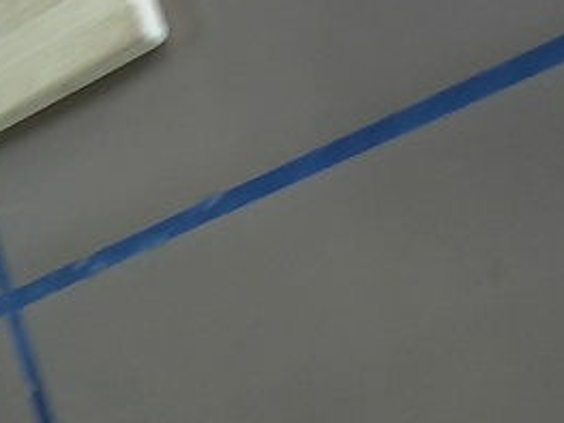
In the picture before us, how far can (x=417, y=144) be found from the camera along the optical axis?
40.2cm

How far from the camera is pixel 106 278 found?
48.2cm

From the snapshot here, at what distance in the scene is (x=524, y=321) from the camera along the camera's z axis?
382mm

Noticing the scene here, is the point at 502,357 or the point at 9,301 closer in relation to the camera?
the point at 502,357

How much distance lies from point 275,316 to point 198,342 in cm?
4.3

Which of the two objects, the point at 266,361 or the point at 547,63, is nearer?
the point at 547,63

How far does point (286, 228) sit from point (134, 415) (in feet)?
0.399

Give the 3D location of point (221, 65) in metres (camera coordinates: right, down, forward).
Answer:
(-0.027, -0.066, 0.447)

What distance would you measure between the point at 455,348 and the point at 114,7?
0.217 metres

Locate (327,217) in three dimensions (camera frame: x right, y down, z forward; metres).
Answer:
(0.019, 0.003, 0.423)

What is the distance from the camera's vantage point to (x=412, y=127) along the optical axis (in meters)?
0.403

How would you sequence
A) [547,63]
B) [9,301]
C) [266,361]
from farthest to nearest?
[9,301]
[266,361]
[547,63]

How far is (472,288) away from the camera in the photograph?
39.2cm

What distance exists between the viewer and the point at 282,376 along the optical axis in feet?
1.426

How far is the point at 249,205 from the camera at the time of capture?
441 millimetres

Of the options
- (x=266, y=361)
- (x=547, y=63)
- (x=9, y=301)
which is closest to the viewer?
(x=547, y=63)

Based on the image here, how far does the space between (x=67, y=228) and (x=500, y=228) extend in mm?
219

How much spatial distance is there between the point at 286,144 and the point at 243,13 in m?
0.063

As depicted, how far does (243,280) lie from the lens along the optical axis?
444 millimetres

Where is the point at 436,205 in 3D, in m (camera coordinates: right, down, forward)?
(0.062, -0.003, 0.398)

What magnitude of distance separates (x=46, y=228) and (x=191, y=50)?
0.397ft

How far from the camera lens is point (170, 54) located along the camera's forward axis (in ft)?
1.512

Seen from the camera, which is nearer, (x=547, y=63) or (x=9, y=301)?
(x=547, y=63)
